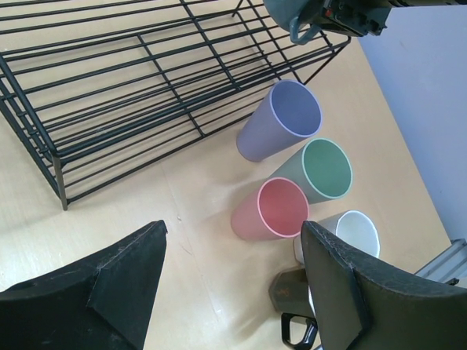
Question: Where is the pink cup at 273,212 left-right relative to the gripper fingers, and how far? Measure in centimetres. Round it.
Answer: Centering the tool tip on the pink cup at 273,212 calls for a sideways translation of 5 centimeters to the right.

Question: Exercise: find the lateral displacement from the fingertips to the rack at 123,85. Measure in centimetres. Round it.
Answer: The left/right gap between the gripper fingers and the rack measures 17 centimeters to the left.

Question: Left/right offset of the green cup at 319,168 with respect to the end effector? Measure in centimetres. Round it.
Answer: The side offset from the fingertips to the green cup at 319,168 works out to 12 centimeters to the right.

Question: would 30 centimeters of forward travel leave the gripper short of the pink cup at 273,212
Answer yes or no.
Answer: No.

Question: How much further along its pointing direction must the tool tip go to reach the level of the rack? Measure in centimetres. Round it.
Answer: For the fingertips to be even with the rack, the arm must advance 31 centimeters.

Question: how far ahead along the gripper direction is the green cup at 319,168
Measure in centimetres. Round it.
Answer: In the pointing direction, the distance still to close between the jaws and the green cup at 319,168 is 24 centimeters.

